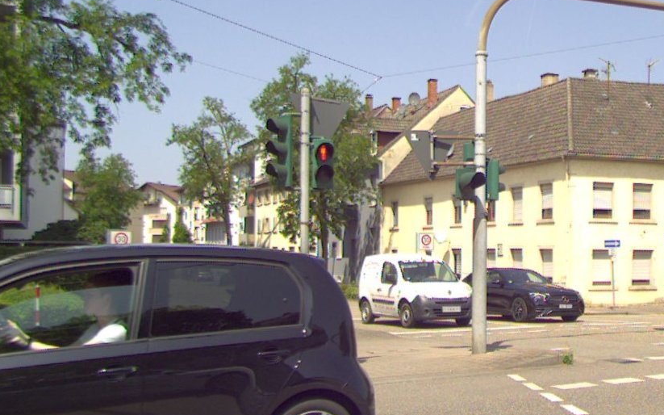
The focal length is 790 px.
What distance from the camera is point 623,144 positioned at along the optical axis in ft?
112

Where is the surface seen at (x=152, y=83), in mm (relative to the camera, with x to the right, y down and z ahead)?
(-5033, -3424, 24339)

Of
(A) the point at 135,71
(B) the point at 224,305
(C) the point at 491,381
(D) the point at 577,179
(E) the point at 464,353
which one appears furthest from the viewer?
(D) the point at 577,179

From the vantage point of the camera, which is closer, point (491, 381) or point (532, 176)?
point (491, 381)

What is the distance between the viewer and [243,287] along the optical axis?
504 centimetres

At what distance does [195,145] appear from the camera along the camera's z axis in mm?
71588

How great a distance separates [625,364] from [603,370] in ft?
2.12

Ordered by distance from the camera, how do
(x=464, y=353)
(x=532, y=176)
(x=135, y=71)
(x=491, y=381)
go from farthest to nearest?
(x=532, y=176) > (x=135, y=71) > (x=464, y=353) > (x=491, y=381)

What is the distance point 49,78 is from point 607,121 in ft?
78.4

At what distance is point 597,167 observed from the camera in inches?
1316

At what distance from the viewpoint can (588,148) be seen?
33.0 metres

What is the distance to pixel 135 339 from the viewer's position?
486 cm

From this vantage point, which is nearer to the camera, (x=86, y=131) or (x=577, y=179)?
(x=86, y=131)

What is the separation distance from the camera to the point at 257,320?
190 inches

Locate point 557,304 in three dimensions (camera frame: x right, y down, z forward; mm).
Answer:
(5819, 2417, 19898)

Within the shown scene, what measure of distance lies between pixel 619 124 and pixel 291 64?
20452mm

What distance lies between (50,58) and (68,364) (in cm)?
2094

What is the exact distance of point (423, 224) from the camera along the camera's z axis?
46.5 meters

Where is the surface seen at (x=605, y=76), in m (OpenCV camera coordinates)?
(14.46, -6.72, 40.61)

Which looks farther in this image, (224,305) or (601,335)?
(601,335)

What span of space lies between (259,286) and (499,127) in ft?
125

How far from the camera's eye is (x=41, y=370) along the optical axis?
425 centimetres

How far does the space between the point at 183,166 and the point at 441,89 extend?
25.4 m
